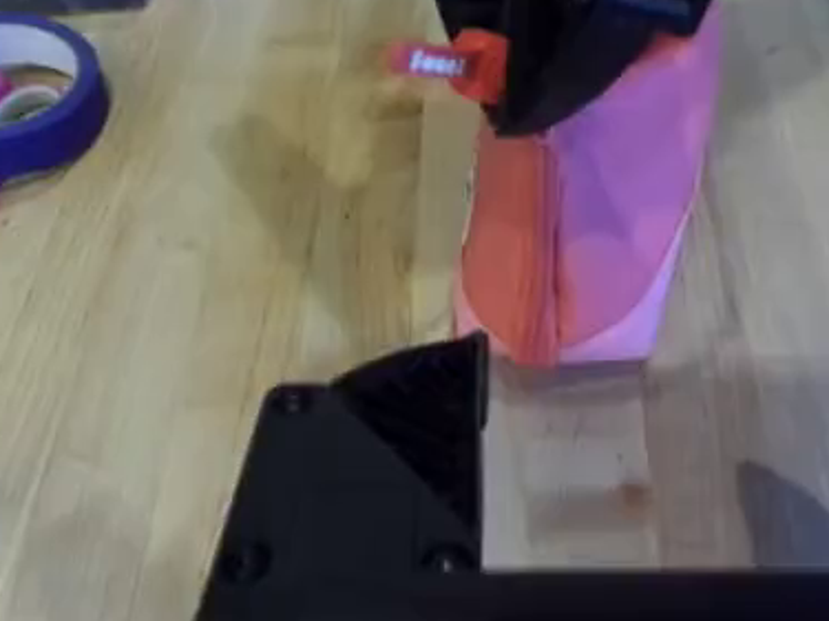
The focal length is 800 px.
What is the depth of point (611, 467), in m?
0.298
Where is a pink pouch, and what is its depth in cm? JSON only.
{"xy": [589, 188], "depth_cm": 26.1}
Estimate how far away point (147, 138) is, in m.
0.402
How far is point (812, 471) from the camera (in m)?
0.295
